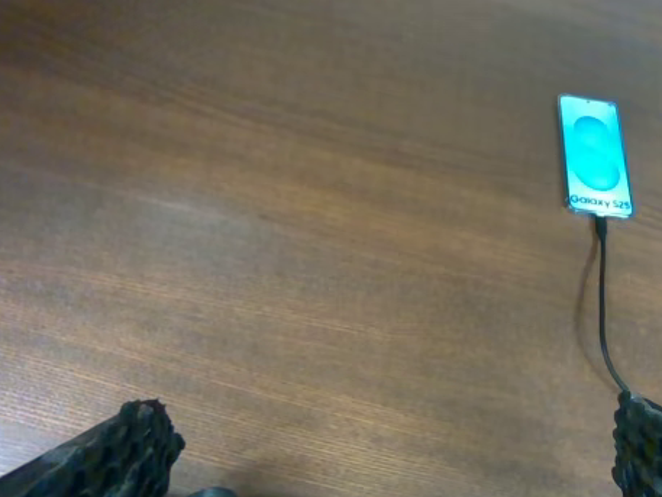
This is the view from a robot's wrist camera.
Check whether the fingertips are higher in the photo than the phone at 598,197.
No.
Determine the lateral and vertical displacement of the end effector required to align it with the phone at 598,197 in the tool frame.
Move the gripper 20.1 centimetres right and 8.1 centimetres down.
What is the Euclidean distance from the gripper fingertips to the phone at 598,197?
44.0 centimetres away.
